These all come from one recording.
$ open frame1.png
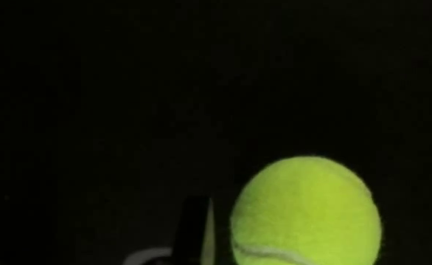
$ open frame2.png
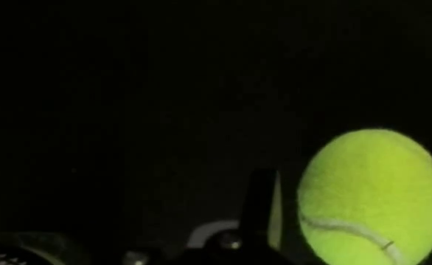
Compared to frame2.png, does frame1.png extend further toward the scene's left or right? right
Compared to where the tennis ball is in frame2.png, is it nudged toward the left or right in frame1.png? left
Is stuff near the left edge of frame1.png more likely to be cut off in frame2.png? no
